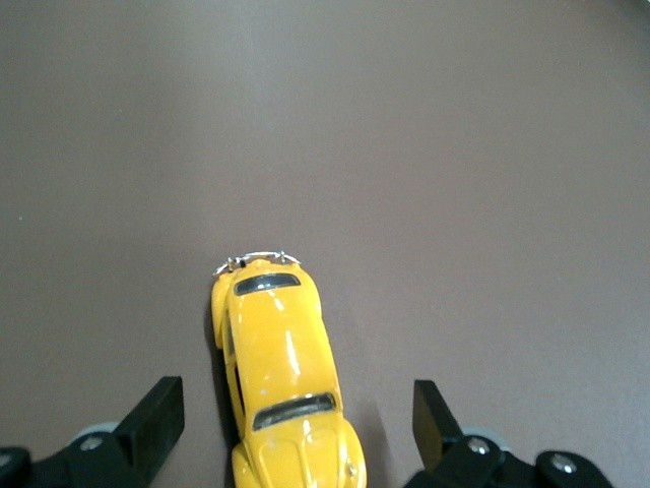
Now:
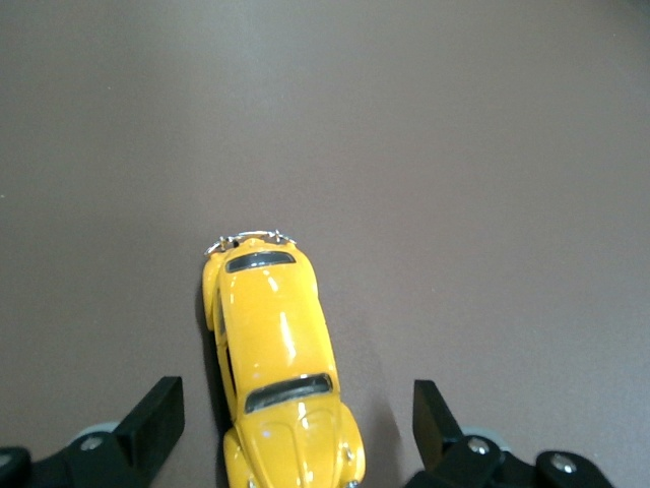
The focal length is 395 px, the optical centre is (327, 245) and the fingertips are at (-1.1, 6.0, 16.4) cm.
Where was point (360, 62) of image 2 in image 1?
[362, 81]
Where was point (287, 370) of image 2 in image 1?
[292, 389]
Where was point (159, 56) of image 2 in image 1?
[168, 78]
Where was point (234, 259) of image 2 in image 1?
[241, 281]
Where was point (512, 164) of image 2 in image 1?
[513, 178]
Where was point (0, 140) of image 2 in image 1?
[16, 163]
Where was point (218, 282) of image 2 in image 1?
[227, 303]
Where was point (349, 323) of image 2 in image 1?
[351, 340]
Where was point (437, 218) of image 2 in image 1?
[437, 235]
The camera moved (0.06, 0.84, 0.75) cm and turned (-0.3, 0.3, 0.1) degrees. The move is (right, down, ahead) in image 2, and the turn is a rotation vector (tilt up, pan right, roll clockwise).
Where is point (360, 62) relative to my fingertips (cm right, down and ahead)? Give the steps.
In image 1: (362, 81)
Lens distortion: small
Without the rotation = (362, 81) rotated by (0.3, -0.3, -0.1) degrees = (360, 79)
Parallax in y = 79 - 62 = 17 px
Pixels from centre = 79 - 245 = -166 px
Depth = (focal length · move down - pixels from centre · move ahead) / parallax = (395 · 0.84 - (-166) · 0.75) / 17 = (331.8 - (-124.5)) / 17 = 456.3 / 17 = 26.8 cm
Right of the camera = (x - centre x) · depth / focal length = (360 - 327) · 26.8 / 395 = 2.2 cm
Down from the camera = (y - centre y) · depth / focal length = (62 - 245) · 26.8 / 395 = -12.4 cm
From the fingertips = (right, down, depth) - fingertips = (2.2, -12.4, 26.8) - (-1.1, 6.0, 16.4) = (3.3, -18.4, 10.4) cm
Would the fingertips close on that exact spot? no
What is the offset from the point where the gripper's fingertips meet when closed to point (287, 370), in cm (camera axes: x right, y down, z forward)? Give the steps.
In image 1: (292, 389)
Lens distortion: small
Without the rotation = (292, 389) rotated by (0.3, -0.3, -0.1) degrees = (290, 387)
Parallax in y = 387 - 370 = 17 px
Pixels from centre = 387 - 245 = 142 px
Depth = (focal length · move down - pixels from centre · move ahead) / parallax = (395 · 0.84 - 142 · 0.75) / 17 = (331.8 - 106.5) / 17 = 225.3 / 17 = 13.3 cm
Right of the camera = (x - centre x) · depth / focal length = (287 - 327) · 13.3 / 395 = -1.3 cm
Down from the camera = (y - centre y) · depth / focal length = (370 - 245) · 13.3 / 395 = 4.2 cm
From the fingertips = (right, down, depth) - fingertips = (-1.3, 4.2, 13.3) - (-1.1, 6.0, 16.4) = (-0.2, -1.8, -3.1) cm
Would the fingertips close on that exact spot? no
